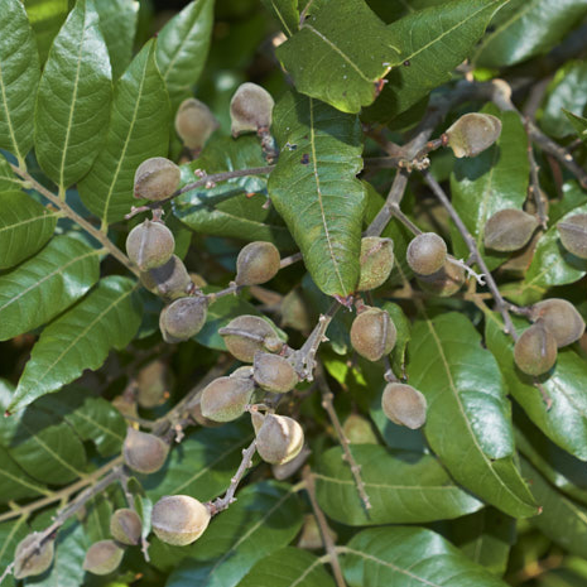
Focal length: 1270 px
What size is the green leaf at pixel (320,188) along its longest edge? Reply in plain English.
The longest visible dimension of the green leaf at pixel (320,188) is 45 mm.
Could you tell me the width of the green leaf at pixel (320,188)? Reply in plain English.
In reality, the green leaf at pixel (320,188) is 20 mm wide.
How wide is the brown seed capsule at pixel (250,337) from the gripper's point of view? Reply in plain English.
The estimated width of the brown seed capsule at pixel (250,337) is 11 mm.
How far from the camera would you say the brown seed capsule at pixel (250,337) is? Reply in plain English.
The distance from the camera to the brown seed capsule at pixel (250,337) comes out to 297 mm.
